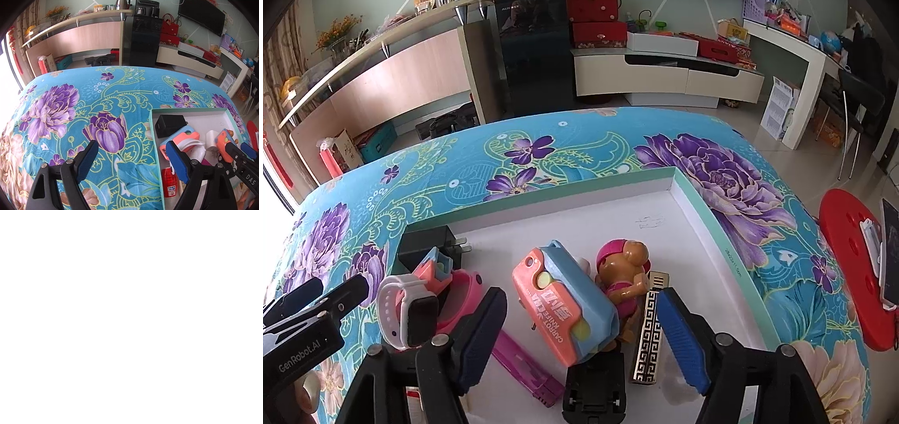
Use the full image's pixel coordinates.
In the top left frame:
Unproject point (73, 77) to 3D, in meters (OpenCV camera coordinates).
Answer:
(-0.208, -0.132, 0.297)

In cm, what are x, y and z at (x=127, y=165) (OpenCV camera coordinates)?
(-0.7, 8.9, 15.5)

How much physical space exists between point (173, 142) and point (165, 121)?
6.5 centimetres

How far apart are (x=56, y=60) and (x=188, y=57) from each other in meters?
1.917

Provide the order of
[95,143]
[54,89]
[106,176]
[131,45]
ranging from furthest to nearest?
[131,45] → [54,89] → [106,176] → [95,143]

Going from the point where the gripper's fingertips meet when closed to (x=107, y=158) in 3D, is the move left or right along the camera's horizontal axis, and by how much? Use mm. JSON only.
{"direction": "left", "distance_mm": 43}

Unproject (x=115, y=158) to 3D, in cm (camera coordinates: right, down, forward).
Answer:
(-2.9, 7.9, 16.1)

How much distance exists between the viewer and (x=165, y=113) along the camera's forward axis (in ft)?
0.680

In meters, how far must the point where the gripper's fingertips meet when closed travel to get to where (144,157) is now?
0.061

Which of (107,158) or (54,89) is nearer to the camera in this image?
(107,158)

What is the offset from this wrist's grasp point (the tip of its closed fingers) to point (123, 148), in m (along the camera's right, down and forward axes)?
(-0.015, 0.029, 0.044)

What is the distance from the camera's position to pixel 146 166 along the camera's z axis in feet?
0.509

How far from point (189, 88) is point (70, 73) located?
45.5cm

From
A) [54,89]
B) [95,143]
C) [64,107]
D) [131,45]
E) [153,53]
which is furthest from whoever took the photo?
[153,53]

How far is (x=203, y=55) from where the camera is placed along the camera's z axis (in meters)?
1.001

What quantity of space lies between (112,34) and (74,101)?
1.206m

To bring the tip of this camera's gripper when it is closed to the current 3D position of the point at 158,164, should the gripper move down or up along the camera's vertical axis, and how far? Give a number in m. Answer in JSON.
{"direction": "down", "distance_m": 0.041}

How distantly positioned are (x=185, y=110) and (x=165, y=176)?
0.499ft

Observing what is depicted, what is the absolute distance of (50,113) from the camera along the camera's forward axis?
203mm

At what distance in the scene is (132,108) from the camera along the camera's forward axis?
23.0cm

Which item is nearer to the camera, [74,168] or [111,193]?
[74,168]

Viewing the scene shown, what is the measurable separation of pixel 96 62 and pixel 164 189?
3.565 feet

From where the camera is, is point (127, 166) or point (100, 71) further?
point (100, 71)

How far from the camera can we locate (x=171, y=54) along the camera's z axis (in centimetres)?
102.9

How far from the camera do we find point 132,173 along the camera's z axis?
0.146 m

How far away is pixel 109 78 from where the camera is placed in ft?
0.950

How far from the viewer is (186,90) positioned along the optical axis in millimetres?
287
